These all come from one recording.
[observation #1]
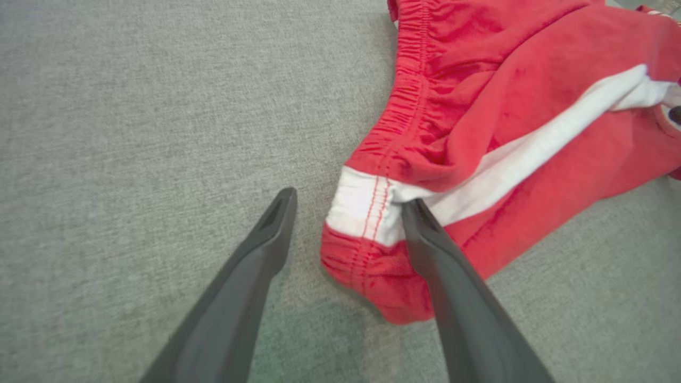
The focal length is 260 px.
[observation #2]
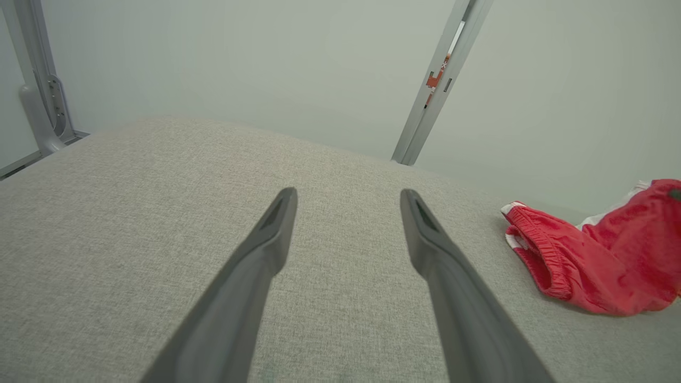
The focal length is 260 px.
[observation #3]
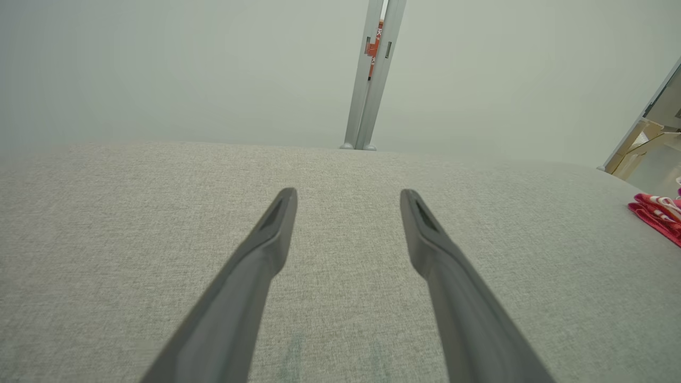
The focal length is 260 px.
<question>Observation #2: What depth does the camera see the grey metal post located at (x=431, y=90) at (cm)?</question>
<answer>~67.6cm</answer>
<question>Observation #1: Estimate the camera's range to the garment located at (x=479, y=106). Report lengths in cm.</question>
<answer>~10.9cm</answer>
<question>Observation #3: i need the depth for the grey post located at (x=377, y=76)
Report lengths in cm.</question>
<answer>~62.8cm</answer>
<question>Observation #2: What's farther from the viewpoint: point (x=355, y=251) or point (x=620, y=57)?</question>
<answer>point (x=620, y=57)</answer>
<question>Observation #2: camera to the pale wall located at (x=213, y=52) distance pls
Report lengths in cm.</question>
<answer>~64.6cm</answer>
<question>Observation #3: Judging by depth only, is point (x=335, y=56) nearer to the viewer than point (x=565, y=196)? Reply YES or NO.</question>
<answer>NO</answer>
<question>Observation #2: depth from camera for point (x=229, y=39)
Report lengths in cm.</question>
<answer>~62.9cm</answer>
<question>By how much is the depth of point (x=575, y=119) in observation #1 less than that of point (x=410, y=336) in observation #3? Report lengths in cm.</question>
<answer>6.5cm</answer>
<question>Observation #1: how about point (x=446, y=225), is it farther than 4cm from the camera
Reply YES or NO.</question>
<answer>YES</answer>
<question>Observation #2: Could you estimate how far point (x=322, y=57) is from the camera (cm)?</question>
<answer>~64.3cm</answer>
